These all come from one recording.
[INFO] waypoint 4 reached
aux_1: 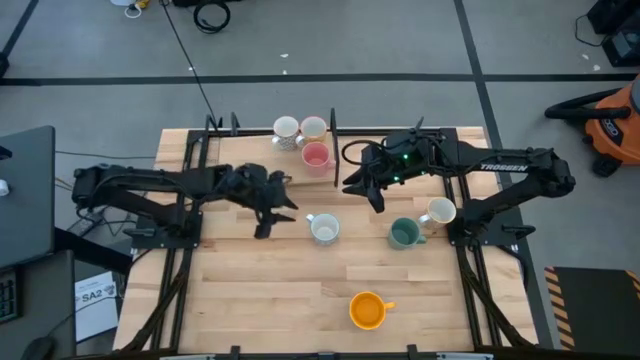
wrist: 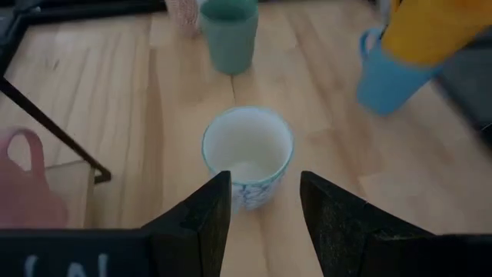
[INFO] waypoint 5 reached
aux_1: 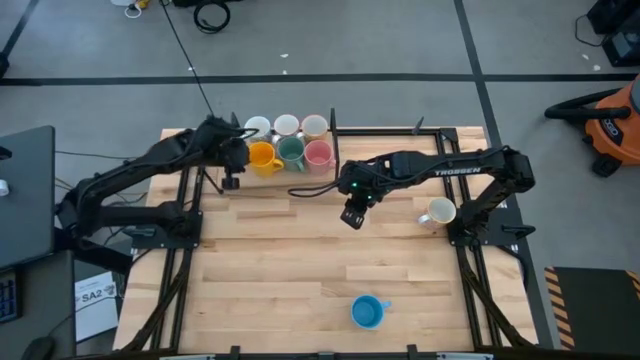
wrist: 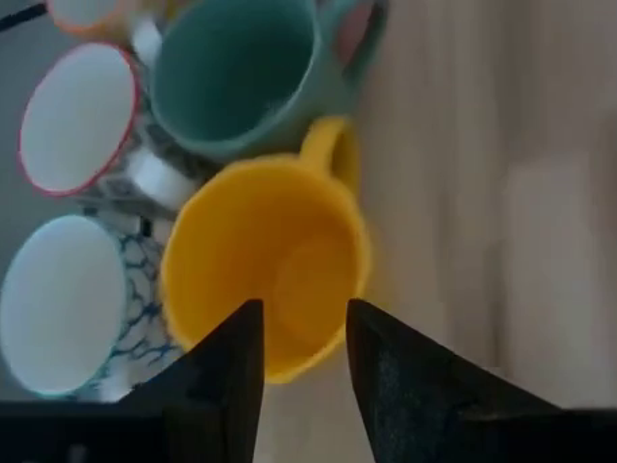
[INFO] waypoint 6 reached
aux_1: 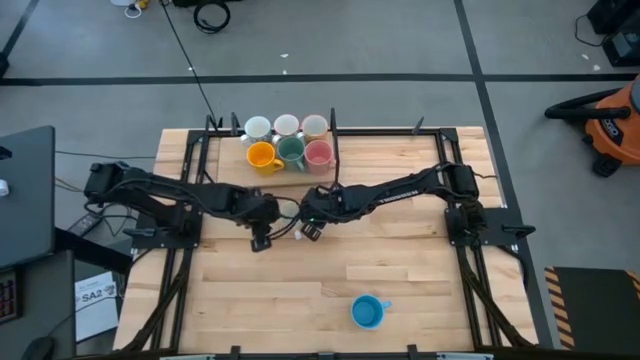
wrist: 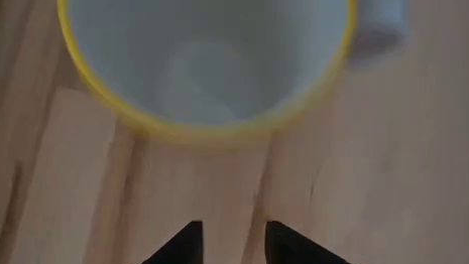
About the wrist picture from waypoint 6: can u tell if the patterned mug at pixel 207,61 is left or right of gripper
left

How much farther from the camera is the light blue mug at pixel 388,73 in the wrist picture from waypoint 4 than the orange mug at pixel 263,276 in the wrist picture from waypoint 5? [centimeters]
7.2 cm

